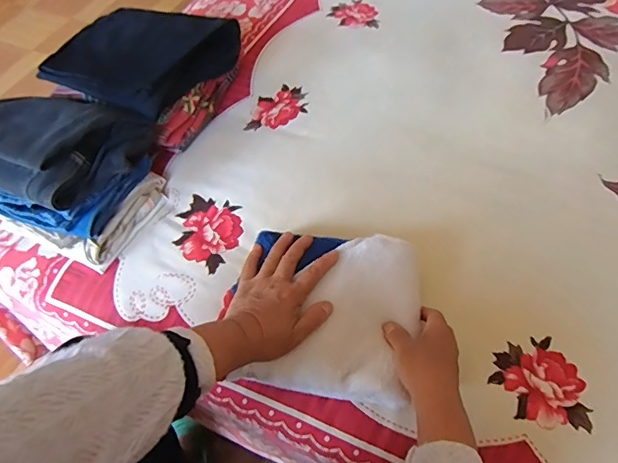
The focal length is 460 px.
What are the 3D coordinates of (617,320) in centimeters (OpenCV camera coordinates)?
(36.9, 10.7, 55.1)

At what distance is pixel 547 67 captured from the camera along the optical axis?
77.7cm

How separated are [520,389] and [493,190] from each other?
268mm

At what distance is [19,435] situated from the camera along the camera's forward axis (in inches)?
11.46

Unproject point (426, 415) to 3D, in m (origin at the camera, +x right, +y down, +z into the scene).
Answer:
(0.109, 0.170, 0.426)

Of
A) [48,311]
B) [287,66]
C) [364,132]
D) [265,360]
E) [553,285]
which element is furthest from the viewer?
[287,66]

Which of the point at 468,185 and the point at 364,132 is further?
the point at 364,132

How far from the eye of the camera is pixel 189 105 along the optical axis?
2.312ft

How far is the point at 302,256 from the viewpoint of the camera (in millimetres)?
558

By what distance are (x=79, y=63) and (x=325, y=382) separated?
0.58 meters

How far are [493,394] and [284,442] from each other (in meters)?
0.24

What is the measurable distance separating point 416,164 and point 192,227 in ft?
1.12

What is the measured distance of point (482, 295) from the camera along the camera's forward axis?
564mm

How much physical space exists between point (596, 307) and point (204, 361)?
46.3 cm

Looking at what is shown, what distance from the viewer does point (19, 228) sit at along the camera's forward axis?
66.6cm

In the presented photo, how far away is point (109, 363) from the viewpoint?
36.2cm

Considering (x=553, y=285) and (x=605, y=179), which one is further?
(x=605, y=179)

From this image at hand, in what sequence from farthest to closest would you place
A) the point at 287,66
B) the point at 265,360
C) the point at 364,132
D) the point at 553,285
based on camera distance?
the point at 287,66 > the point at 364,132 > the point at 553,285 > the point at 265,360

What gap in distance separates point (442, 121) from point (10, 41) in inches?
67.01

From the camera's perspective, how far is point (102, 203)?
24.61 inches

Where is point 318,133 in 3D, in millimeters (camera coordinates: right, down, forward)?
(15, -157, 740)

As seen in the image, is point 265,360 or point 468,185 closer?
point 265,360

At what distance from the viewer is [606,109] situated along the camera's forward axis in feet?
2.35
